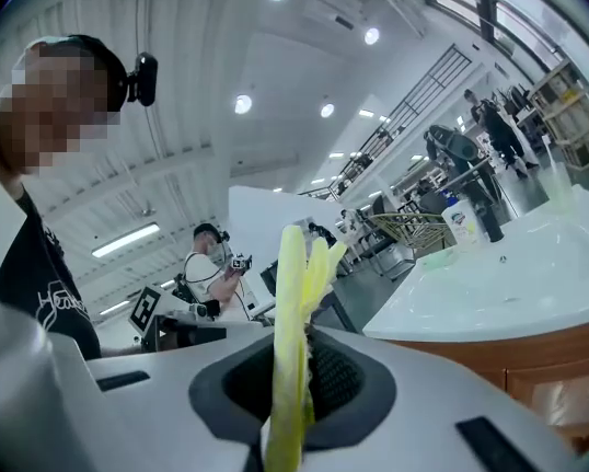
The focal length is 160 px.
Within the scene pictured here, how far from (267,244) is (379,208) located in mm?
2612

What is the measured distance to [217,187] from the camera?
8.232 ft

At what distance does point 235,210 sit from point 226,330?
13.252 feet

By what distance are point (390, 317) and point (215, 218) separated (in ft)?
12.549

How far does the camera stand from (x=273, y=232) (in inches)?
159.93

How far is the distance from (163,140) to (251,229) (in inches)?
102.85

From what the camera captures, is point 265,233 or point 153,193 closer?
point 153,193

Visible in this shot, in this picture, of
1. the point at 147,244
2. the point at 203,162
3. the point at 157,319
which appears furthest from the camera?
the point at 147,244

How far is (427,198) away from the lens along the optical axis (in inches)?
52.13

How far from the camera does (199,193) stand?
101.89 inches

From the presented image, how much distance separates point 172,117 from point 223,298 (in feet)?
6.024

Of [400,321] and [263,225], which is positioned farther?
[263,225]

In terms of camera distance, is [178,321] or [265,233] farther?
[265,233]

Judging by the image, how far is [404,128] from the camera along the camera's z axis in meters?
4.231

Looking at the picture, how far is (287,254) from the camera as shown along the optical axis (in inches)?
3.72

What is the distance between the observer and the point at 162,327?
147mm

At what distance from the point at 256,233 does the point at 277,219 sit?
2.384 ft

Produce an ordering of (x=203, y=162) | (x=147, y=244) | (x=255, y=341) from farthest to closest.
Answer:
(x=147, y=244)
(x=203, y=162)
(x=255, y=341)

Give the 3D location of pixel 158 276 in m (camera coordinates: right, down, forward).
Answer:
(-3.953, 1.129, 3.941)

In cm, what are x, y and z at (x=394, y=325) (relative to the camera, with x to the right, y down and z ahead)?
(23.8, 21.3, 32.5)

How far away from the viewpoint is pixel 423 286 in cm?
39.8

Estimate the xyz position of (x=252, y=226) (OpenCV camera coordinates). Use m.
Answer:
(-1.010, -0.239, 3.903)

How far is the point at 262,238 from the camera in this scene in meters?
3.875
